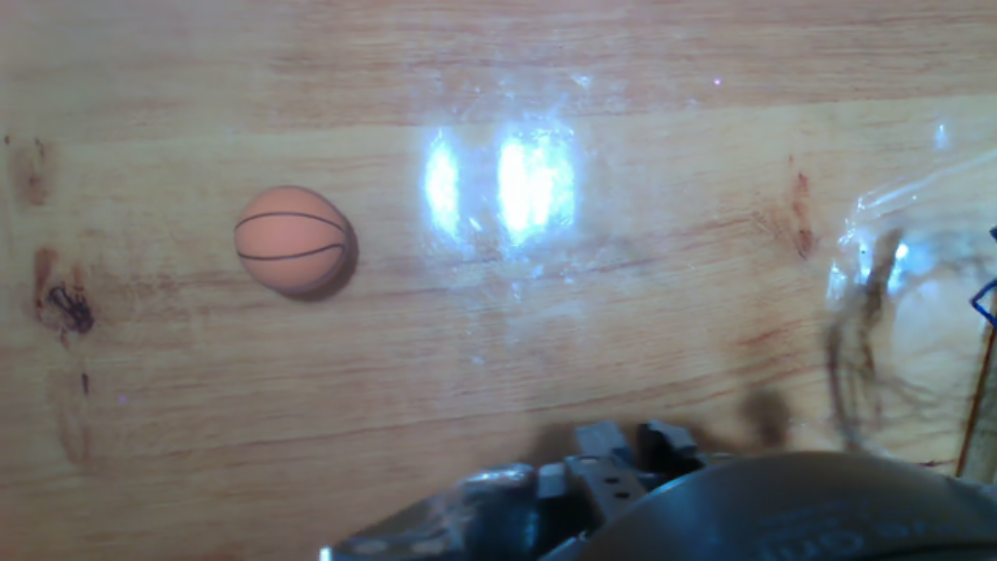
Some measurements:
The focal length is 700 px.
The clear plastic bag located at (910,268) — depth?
42.0 cm

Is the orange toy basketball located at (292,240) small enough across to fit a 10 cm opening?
yes

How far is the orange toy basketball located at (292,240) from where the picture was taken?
37.3 cm

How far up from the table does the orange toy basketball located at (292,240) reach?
5.9 cm

